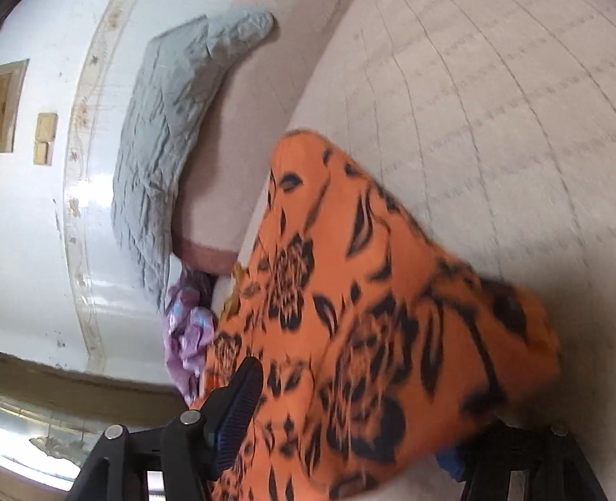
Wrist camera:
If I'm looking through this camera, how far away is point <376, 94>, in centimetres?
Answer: 19.9cm
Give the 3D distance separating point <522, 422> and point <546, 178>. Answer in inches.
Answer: 3.6in
